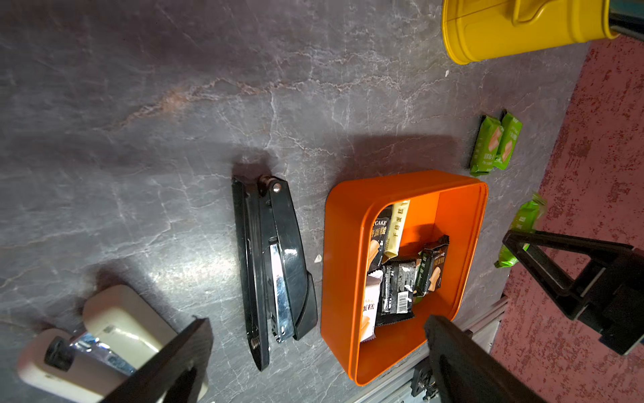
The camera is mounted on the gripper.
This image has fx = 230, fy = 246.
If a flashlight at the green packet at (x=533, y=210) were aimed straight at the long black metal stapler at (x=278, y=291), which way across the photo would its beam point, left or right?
Left.

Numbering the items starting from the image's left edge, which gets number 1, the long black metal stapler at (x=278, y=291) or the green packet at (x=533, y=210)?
The long black metal stapler.

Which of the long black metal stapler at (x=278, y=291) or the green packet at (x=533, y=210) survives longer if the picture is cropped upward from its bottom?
The green packet.

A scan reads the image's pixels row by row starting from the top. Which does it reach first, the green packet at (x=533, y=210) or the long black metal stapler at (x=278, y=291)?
The green packet.

